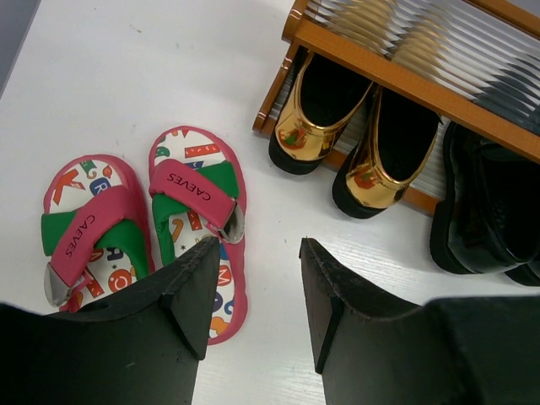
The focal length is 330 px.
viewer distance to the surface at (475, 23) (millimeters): 348
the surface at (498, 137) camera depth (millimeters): 305
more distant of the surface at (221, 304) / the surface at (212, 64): surface at (212, 64)
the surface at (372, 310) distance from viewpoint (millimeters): 67
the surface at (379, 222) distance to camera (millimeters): 442
